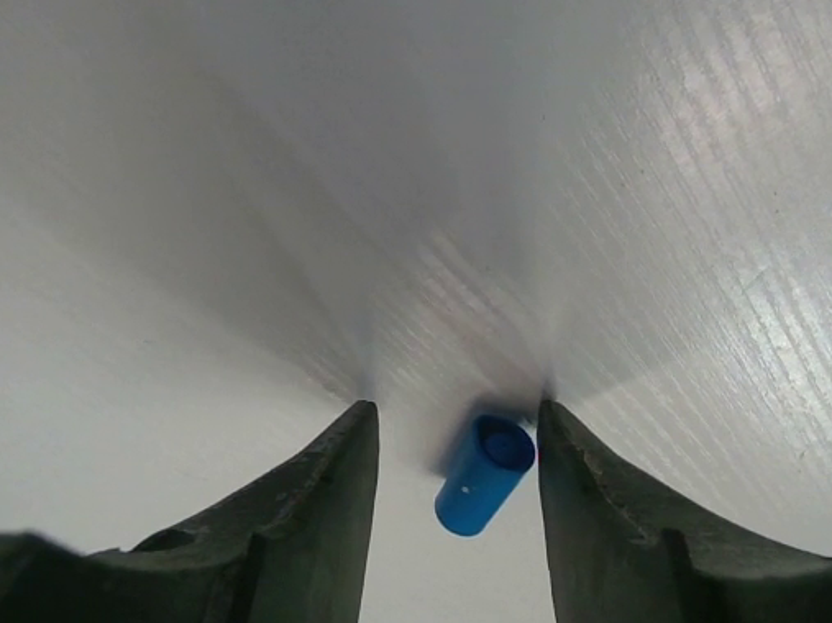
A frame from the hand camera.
Taken left-right from the claw, the stubby blue pen cap is located 1 cm to the right.
